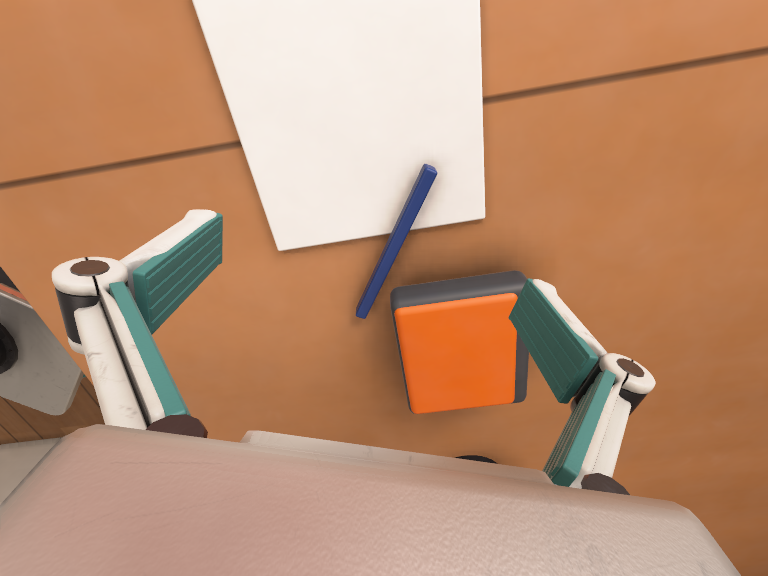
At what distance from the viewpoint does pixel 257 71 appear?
230 millimetres

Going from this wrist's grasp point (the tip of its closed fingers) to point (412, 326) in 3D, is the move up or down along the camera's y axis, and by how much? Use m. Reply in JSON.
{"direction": "down", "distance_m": 0.039}

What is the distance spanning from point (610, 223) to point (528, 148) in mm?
96

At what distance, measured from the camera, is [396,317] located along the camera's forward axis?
0.907 ft

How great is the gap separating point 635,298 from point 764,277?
0.11 m

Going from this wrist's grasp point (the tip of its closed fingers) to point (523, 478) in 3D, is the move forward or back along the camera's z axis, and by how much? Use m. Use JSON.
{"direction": "back", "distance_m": 0.111}

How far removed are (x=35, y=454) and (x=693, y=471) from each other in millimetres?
2375

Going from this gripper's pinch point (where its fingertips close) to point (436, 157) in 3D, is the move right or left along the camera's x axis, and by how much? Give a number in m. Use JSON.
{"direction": "right", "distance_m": 0.041}

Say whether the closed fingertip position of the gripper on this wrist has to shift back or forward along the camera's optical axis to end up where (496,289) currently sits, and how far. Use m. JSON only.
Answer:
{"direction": "forward", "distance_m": 0.096}

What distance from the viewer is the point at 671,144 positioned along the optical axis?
0.845 ft

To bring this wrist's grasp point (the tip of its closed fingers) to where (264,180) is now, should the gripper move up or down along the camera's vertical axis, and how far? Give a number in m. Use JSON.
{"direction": "up", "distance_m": 0.071}

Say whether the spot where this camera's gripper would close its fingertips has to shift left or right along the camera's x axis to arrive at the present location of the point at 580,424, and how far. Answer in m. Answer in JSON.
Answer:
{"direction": "right", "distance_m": 0.055}

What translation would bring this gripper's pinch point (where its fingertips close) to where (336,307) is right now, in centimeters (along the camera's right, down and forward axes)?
(-4.0, 2.7, 15.4)

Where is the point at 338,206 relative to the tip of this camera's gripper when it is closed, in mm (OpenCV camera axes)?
(-32, -54, 103)

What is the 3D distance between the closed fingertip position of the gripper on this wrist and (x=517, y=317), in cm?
7.3

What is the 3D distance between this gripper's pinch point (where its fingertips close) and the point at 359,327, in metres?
0.17

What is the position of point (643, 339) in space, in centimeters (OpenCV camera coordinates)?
(25.2, 5.0, 34.7)

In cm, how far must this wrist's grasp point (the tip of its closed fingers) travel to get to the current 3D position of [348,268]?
13.7

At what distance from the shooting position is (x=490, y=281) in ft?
0.90

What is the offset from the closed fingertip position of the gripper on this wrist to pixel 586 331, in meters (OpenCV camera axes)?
(0.083, 0.026, -0.032)
